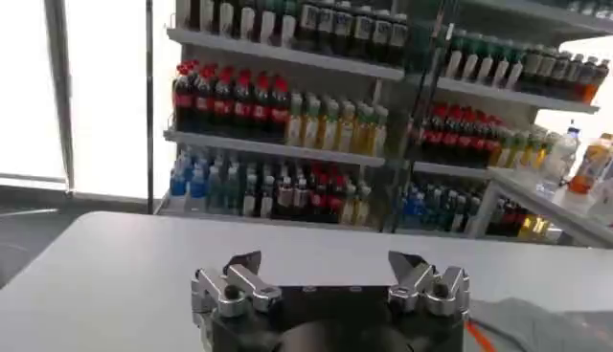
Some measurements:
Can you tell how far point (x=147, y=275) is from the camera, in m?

0.389 metres

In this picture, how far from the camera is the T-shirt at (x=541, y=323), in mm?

429 millimetres

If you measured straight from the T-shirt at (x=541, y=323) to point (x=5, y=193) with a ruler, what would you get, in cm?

254.6 centimetres

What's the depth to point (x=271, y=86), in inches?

48.7 inches

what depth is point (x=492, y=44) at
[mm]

1286 millimetres

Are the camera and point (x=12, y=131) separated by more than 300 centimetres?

no

